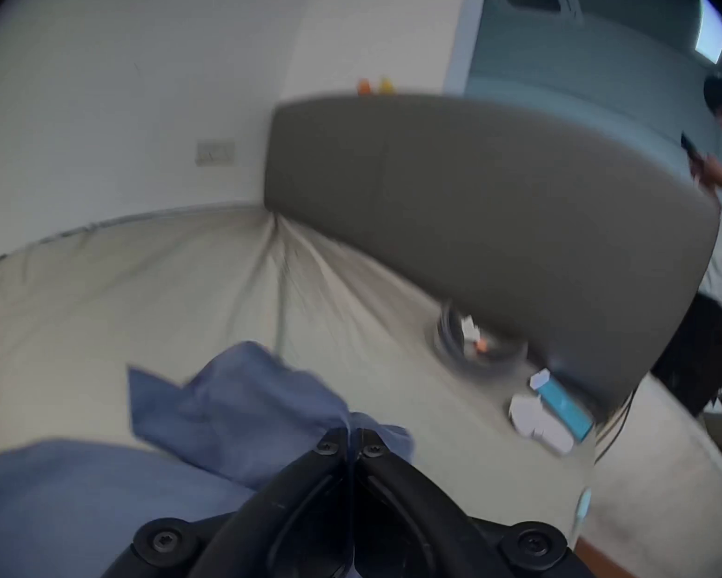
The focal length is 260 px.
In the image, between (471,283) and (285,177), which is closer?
(471,283)

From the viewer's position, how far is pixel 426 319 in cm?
53.2

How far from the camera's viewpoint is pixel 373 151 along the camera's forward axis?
2.151 ft

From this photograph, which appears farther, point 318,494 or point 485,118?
point 485,118

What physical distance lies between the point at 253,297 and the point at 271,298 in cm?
3.4

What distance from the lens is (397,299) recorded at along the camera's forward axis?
58.1 centimetres

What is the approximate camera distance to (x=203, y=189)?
1000mm

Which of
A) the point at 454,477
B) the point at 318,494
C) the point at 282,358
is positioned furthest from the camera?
the point at 282,358

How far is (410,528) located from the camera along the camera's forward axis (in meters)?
0.048

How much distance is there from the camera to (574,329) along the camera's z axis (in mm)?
384

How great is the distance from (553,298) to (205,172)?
1.281 meters

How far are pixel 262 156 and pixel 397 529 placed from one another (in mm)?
1346

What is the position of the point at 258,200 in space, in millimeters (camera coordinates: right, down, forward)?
(-493, -441, 1199)

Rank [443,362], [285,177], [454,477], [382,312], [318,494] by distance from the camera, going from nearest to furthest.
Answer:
[318,494], [454,477], [443,362], [382,312], [285,177]

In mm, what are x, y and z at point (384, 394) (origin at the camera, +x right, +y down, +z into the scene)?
(33, 144, 340)

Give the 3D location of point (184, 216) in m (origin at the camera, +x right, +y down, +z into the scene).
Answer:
(-0.648, -0.285, 0.824)

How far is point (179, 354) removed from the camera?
315mm

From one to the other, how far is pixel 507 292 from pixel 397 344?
25.0 cm

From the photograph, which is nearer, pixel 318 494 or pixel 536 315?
pixel 318 494

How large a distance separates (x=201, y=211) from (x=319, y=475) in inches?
43.04

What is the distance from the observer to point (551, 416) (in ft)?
1.064

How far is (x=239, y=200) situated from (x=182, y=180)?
0.295 meters

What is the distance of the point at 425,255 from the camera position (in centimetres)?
61.1
